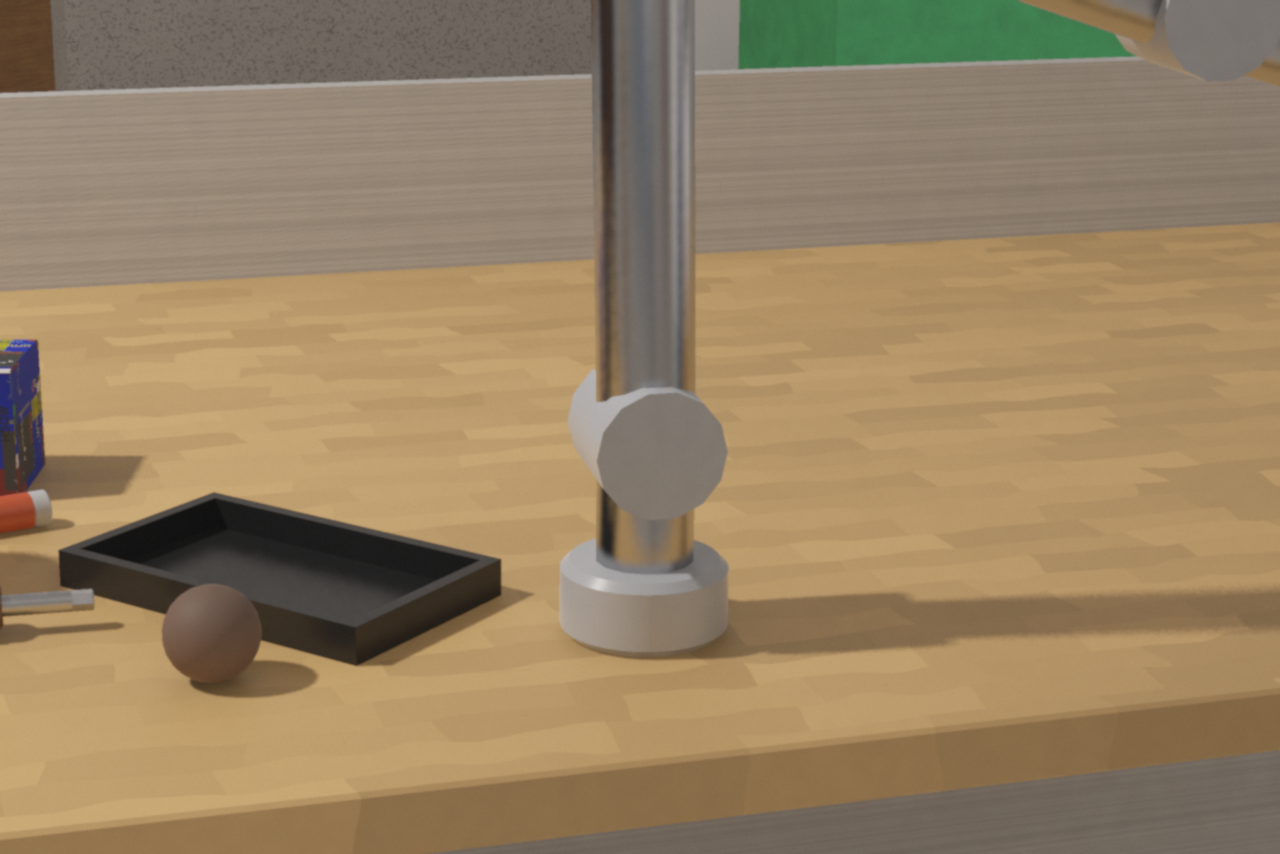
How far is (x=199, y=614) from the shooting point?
3.448ft

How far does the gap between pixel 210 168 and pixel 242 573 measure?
0.658 metres

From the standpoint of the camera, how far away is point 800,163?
75.66 inches

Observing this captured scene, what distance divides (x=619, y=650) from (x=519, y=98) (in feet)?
2.691

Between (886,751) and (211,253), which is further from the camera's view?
(211,253)

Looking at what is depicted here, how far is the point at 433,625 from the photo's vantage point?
1137 millimetres

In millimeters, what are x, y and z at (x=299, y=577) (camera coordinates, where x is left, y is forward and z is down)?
(165, 1193, 73)

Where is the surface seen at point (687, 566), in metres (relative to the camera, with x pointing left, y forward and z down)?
(-0.022, 1.119, 0.063)

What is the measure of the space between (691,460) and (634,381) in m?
0.043

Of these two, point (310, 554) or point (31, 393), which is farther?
point (31, 393)

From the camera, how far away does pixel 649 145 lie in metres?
1.053

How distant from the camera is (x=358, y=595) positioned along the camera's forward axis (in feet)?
3.838

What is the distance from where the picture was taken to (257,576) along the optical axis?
119.4 centimetres

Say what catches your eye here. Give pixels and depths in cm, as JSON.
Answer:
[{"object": "tray", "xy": [288, 573], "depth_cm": 119.8}]

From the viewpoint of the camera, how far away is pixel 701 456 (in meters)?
1.088

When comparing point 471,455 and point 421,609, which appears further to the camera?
point 471,455

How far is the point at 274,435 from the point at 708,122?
1.904 ft

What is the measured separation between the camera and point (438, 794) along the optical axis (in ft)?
3.198
